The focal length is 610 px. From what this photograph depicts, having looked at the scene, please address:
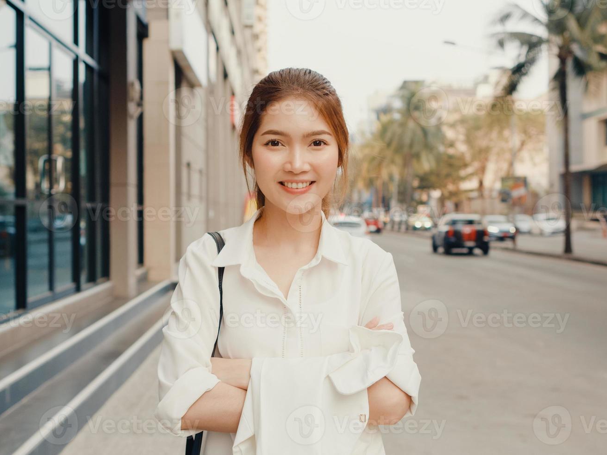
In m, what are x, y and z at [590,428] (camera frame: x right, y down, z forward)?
(1.97, 1.39, 4.33)

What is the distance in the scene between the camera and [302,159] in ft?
5.31

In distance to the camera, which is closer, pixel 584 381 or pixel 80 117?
pixel 584 381

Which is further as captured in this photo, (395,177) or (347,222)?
(395,177)

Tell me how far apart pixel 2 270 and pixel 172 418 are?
496 cm

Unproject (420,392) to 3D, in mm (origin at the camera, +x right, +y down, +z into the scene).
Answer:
(981, 1384, 5211)

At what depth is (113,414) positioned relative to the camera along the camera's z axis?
183 inches

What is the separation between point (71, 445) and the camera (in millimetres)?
3906

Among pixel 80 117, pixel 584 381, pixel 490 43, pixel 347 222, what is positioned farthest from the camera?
pixel 490 43

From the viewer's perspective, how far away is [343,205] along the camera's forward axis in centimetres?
225

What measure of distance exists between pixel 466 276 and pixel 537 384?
9.13 m

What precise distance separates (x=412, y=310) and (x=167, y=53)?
660cm

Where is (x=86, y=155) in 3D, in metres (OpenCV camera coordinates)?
(-3.11, -1.03, 8.68)

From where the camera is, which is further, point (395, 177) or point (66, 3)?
point (395, 177)

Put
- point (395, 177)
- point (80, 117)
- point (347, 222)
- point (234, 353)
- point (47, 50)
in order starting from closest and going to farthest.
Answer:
point (234, 353), point (47, 50), point (80, 117), point (347, 222), point (395, 177)

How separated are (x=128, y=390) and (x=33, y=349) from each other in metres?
0.95

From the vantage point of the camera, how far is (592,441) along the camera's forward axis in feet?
13.4

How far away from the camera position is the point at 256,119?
1.68 meters

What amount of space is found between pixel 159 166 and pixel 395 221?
50469 mm

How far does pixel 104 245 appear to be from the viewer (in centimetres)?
918

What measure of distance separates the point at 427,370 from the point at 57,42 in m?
5.61

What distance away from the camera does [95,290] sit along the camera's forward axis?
8261mm

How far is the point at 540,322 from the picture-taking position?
8530mm
